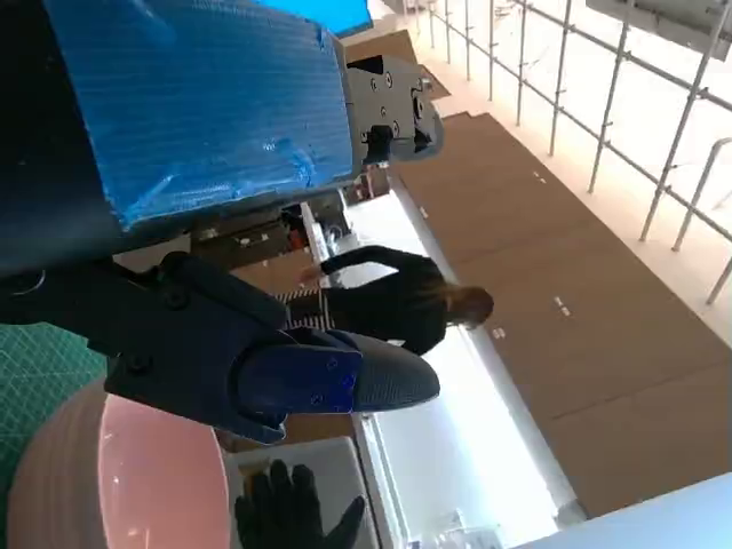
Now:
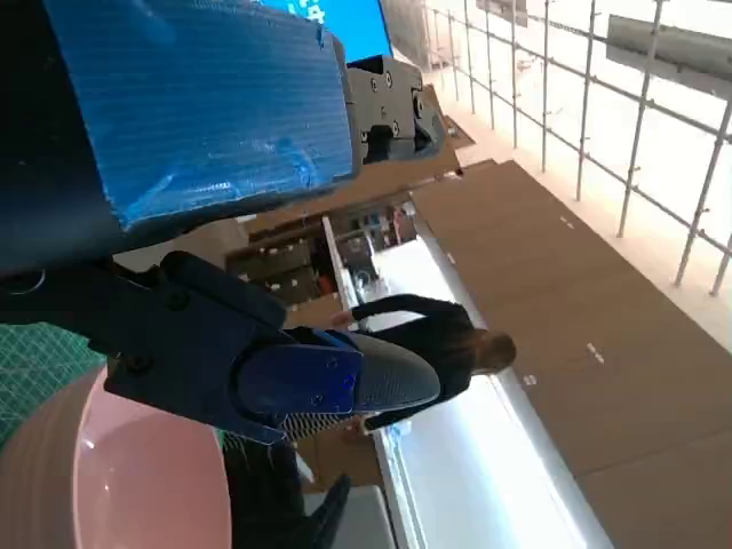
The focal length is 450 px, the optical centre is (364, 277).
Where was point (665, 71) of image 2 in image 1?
[643, 21]
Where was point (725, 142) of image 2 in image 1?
[698, 97]
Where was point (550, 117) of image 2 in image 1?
[527, 68]
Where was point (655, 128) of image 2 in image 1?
[631, 82]
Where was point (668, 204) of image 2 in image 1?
[638, 160]
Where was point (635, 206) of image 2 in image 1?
[606, 161]
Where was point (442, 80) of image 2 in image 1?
[417, 26]
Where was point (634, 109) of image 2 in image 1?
[611, 61]
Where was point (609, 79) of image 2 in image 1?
[587, 28]
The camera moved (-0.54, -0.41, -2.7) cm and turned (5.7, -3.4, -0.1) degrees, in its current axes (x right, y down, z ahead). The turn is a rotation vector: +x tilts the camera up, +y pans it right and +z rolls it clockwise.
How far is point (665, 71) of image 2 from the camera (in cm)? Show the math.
In image 1: (643, 21)
Lens distortion: small
Corrected for the turn = (643, 21) rotated by (-5.7, 3.4, 0.1) degrees = (666, 69)
Shift in y = 69 - 71 = -2 px, too small to triangulate
Depth by eye ~ 281.8 cm
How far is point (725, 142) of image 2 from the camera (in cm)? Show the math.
In image 1: (698, 97)
Lens distortion: small
Corrected for the turn = (698, 97) rotated by (-5.7, 3.4, 0.1) degrees = (729, 141)
Shift in x = 729 - 725 = 4 px, too small to triangulate
Depth by eye ~ 254.3 cm
